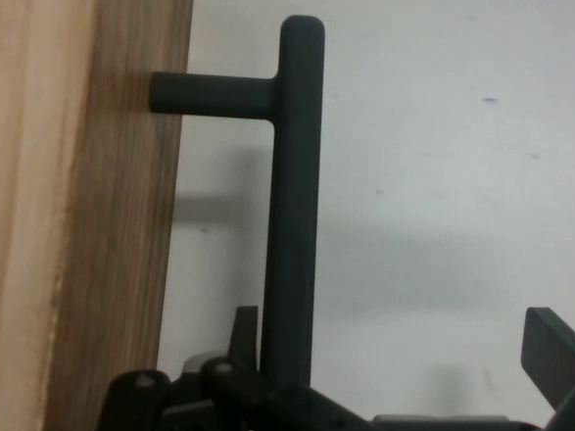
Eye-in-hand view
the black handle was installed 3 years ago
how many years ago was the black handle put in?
it was put in 3 years ago.
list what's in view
wooden panel, black bar handle, pale surface, dark gripper fingers
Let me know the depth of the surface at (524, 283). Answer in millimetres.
Roughly 243 millimeters
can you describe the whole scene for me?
a black bar handle sticks out from a wooden panel on the left, with a pale, slightly marked surface behind it. dark gripper parts show along the bottom and at the right edge.
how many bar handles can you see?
just one
